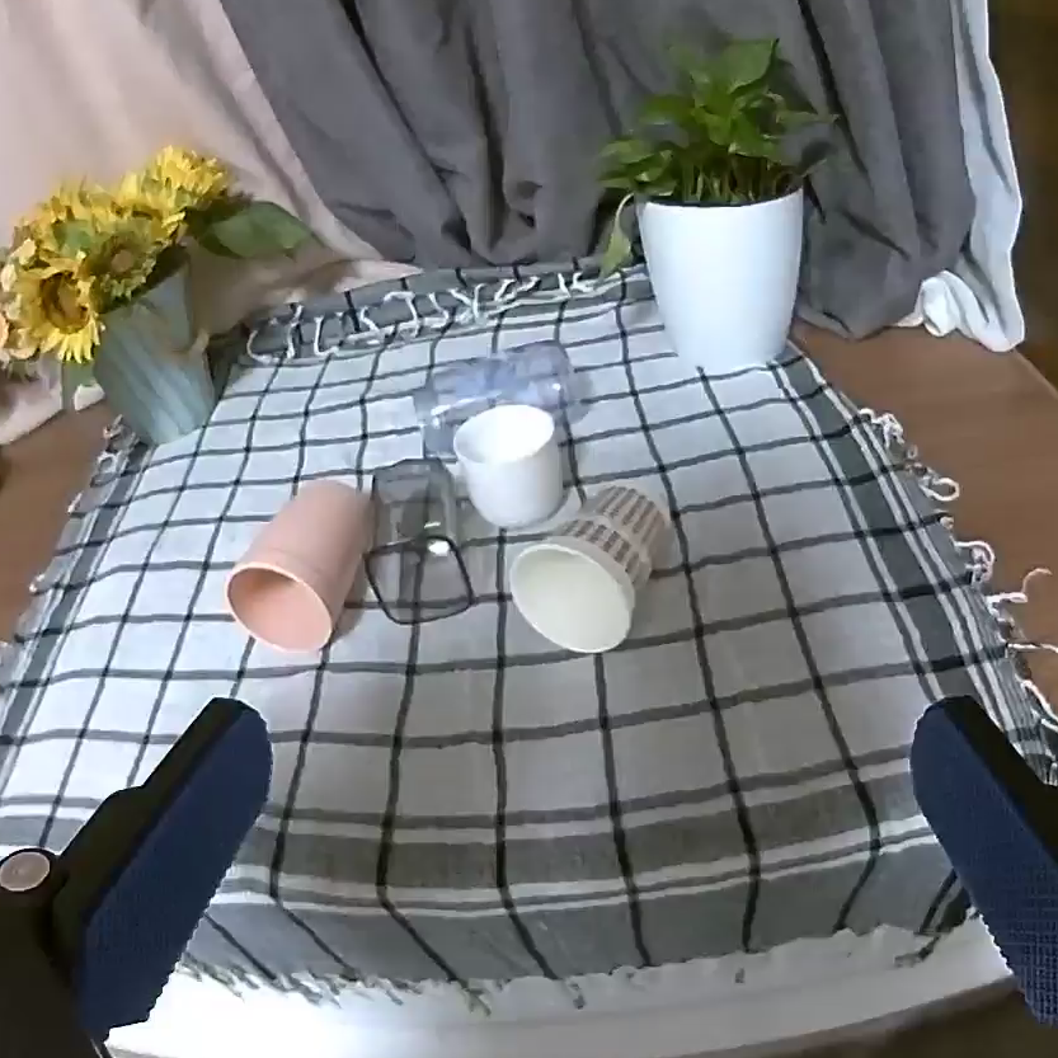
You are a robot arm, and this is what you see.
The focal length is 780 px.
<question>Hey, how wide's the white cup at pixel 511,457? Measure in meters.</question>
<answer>Around 0.066 meters across.</answer>
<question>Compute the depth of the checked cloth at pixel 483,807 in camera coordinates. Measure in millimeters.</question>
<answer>Estimated at 369 millimeters.</answer>
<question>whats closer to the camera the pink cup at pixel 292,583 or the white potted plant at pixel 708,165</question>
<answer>Going with the pink cup.</answer>
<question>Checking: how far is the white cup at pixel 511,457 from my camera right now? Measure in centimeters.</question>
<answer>The camera is 51.6 centimeters from the white cup at pixel 511,457.</answer>
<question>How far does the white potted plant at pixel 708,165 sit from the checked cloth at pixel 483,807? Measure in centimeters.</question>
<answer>The distance is about 49.2 centimeters.</answer>
